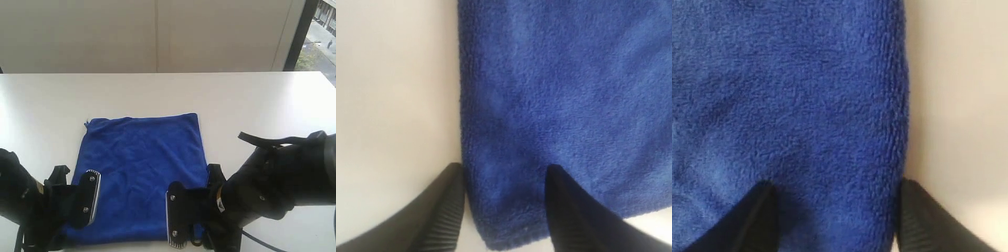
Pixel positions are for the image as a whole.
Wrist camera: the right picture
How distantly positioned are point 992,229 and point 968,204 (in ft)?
0.037

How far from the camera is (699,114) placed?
125mm

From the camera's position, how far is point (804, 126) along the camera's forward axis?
122 mm

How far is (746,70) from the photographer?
0.398ft

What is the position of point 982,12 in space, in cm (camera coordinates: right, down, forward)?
(4.3, -3.5, 11.0)

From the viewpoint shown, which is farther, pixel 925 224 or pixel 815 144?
pixel 815 144

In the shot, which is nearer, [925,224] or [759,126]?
[925,224]

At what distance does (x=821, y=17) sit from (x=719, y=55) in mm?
38

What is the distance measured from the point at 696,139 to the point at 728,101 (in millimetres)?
19

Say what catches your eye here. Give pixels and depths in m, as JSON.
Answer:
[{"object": "towel", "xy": [746, 83], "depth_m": 0.122}]

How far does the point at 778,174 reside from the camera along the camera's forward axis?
123 millimetres

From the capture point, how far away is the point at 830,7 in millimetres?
113

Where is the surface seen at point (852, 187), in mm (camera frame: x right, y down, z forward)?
(4, 20, 117)

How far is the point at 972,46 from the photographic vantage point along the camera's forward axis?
0.113 metres

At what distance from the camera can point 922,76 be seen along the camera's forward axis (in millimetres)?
118

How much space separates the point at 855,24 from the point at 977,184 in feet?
0.217

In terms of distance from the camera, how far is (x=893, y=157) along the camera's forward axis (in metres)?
0.115
